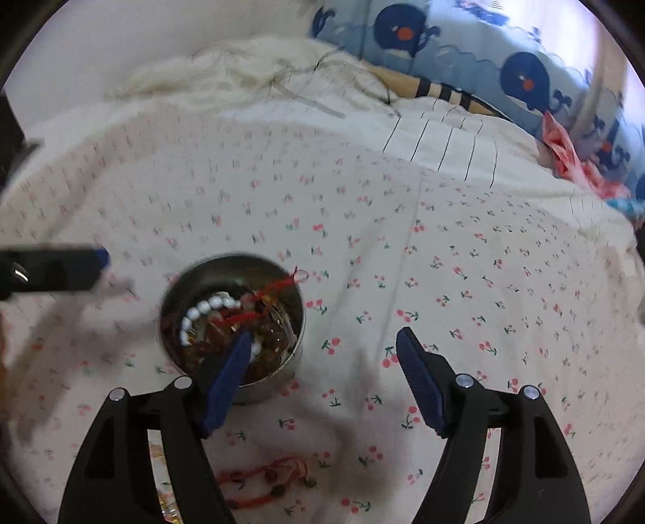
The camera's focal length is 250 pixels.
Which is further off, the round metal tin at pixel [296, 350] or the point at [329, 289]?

The point at [329, 289].

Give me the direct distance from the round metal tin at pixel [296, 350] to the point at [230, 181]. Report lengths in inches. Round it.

9 in.

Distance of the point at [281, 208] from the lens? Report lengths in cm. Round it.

27 cm.

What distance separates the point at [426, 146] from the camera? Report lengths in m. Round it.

0.41 m.

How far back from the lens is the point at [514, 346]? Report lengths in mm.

167 mm.

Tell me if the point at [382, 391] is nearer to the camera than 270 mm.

Yes.

